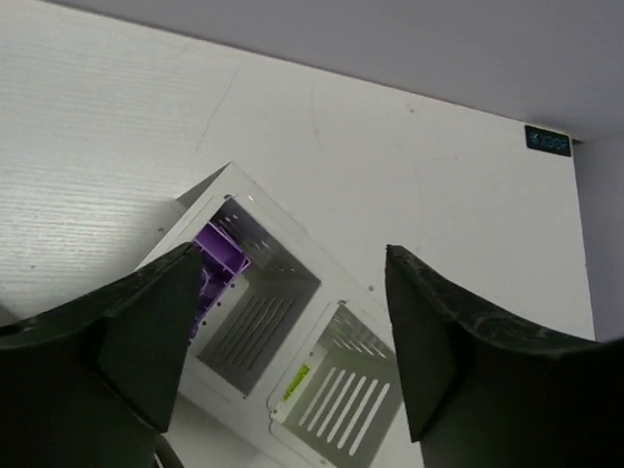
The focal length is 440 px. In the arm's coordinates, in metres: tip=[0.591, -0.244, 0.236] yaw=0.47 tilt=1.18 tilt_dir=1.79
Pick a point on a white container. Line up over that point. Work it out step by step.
White container: pixel (291, 364)
Spot straight below the gripper: (152, 281)
Offset right in the picture ~ 0.049 m
Offset up in the picture ~ -0.049 m
Picture right, in the arm's axes = (cos(yaw), sin(yaw)) = (cos(0.47), sin(0.47)) = (0.892, 0.453)
Picture up, in the arm's axes = (-sin(yaw), cos(yaw)) = (-0.453, 0.892)
Move = offset right * picture right + offset up * picture up = 0.049 * (0.892, 0.453) + (-0.049) * (-0.453, 0.892) = (0.066, -0.022) m
Target = tip + move = (0.591, -0.244) + (0.066, -0.022) = (0.657, -0.266) m
Distance to move = sqrt(0.066**2 + (-0.022)**2) = 0.070 m
Already lined up (within 0.02 m)? 0.070 >= 0.02, so no
